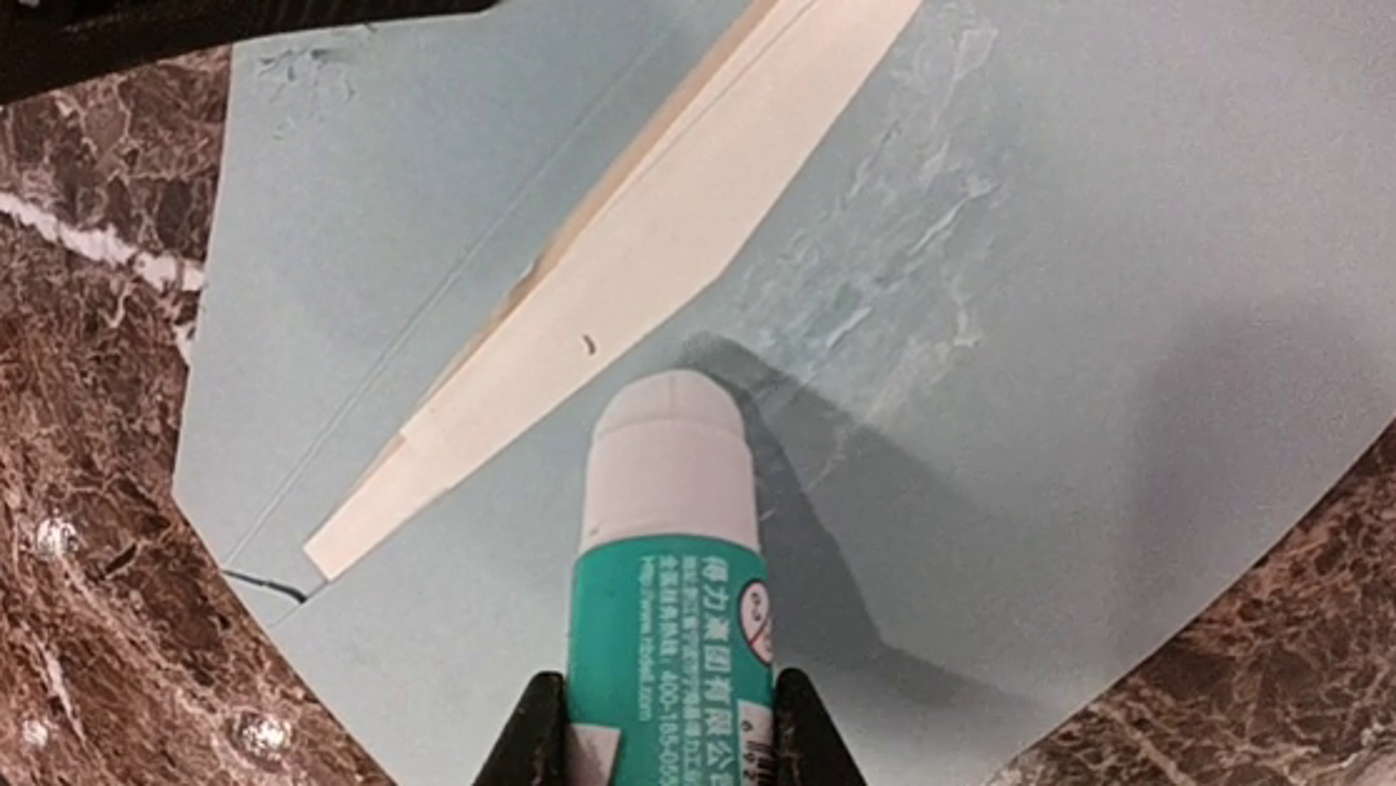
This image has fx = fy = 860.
Prompt: Suppose the small white cap at (669, 459) is dragged straight away from the envelope. Which way does it move in the camera's view, left or right?
Response: left

Prompt: Viewed upside down, would the envelope look lower in the photo than the small white cap at (669, 459)?
Response: yes

Prompt: If some code reports x(the envelope) > x(the small white cap at (669, 459)) for this photo, which way across the image, left or right, does its x-axis run?
Response: right

